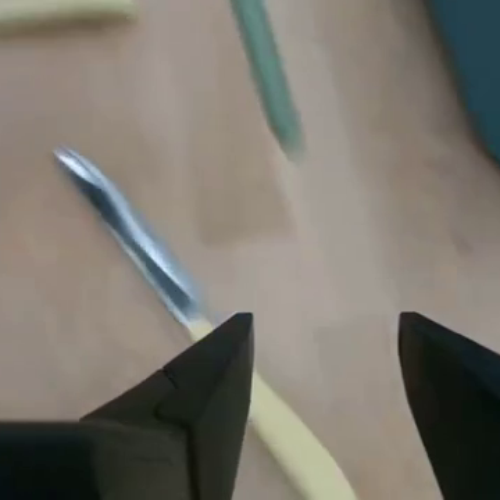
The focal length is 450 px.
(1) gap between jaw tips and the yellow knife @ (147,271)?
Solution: 12 cm
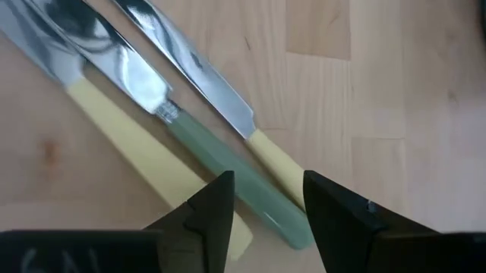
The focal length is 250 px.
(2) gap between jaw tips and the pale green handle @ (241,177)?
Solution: 2 cm
